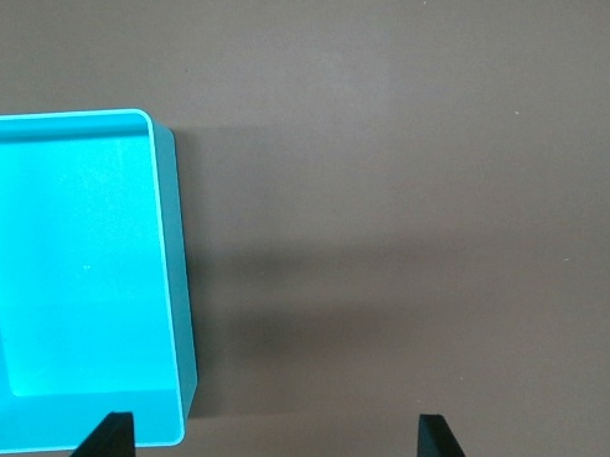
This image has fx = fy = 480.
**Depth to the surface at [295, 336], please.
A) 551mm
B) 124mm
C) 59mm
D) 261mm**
A) 551mm

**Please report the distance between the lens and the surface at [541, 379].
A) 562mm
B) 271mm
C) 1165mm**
A) 562mm

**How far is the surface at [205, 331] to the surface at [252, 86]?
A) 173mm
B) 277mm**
B) 277mm

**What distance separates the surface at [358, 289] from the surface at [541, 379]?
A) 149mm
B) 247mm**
B) 247mm

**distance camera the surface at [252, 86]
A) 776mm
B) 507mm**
B) 507mm

